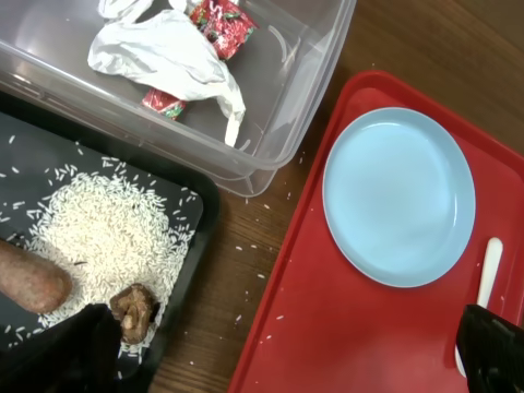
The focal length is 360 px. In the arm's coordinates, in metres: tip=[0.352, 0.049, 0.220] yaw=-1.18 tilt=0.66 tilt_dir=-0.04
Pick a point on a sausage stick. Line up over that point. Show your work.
Sausage stick: pixel (4, 272)
Going straight down, the gripper lands at: (206, 267)
Offset right in the image: about -0.141 m
Offset up in the image: about -0.001 m
Image right, in the arm's axes = (cos(yaw), sin(yaw)) = (cos(-1.18), sin(-1.18)) = (0.381, -0.925)
Image up, in the arm's axes = (-sin(yaw), cos(yaw)) = (0.925, 0.381)
Move = offset right * image right + offset up * image up = -0.141 * (0.381, -0.925) + (-0.001) * (0.925, 0.381) = (-0.055, 0.130) m
Target = tip + move = (0.352, 0.049) + (-0.055, 0.130) = (0.297, 0.179) m
Length of the move = sqrt((-0.055)^2 + 0.130^2) = 0.141 m
Lined up to begin with (within 0.02 m)? 0.141 >= 0.02, so no
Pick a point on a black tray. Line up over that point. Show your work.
Black tray: pixel (4, 130)
Going straight down, the gripper lands at: (206, 267)
Offset right in the image: about -0.160 m
Offset up in the image: about 0.106 m
Image right, in the arm's axes = (cos(yaw), sin(yaw)) = (cos(-1.18), sin(-1.18)) = (0.381, -0.925)
Image up, in the arm's axes = (-sin(yaw), cos(yaw)) = (0.925, 0.381)
Move = offset right * image right + offset up * image up = -0.160 * (0.381, -0.925) + 0.106 * (0.925, 0.381) = (0.037, 0.188) m
Target = tip + move = (0.352, 0.049) + (0.037, 0.188) = (0.389, 0.237) m
Length of the move = sqrt(0.037^2 + 0.188^2) = 0.192 m
Lined up to begin with (within 0.02 m)? 0.192 >= 0.02, so no
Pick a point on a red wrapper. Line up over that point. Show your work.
Red wrapper: pixel (221, 22)
Going straight down, the gripper lands at: (206, 267)
Offset right in the image: about -0.001 m
Offset up in the image: about 0.213 m
Image right, in the arm's axes = (cos(yaw), sin(yaw)) = (cos(-1.18), sin(-1.18)) = (0.381, -0.925)
Image up, in the arm's axes = (-sin(yaw), cos(yaw)) = (0.925, 0.381)
Move = offset right * image right + offset up * image up = -0.001 * (0.381, -0.925) + 0.213 * (0.925, 0.381) = (0.197, 0.082) m
Target = tip + move = (0.352, 0.049) + (0.197, 0.082) = (0.549, 0.131) m
Length of the move = sqrt(0.197^2 + 0.082^2) = 0.213 m
Lined up to begin with (within 0.02 m)? 0.213 >= 0.02, so no
